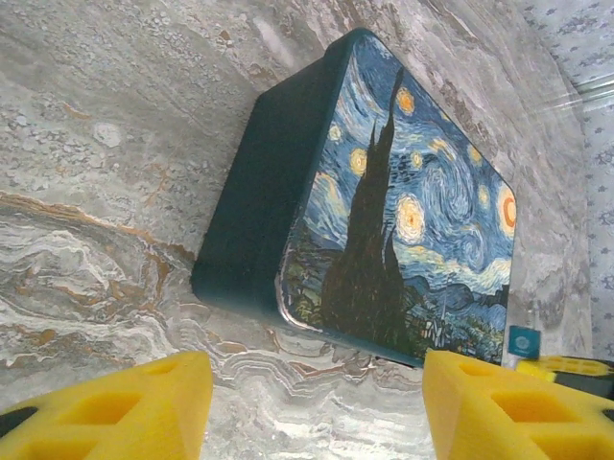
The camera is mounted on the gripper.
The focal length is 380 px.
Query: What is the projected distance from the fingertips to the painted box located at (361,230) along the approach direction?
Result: 0.065m
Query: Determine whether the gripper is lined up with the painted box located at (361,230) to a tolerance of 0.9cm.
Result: No
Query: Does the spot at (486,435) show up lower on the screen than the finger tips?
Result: Yes
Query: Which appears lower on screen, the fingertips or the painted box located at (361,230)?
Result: The fingertips
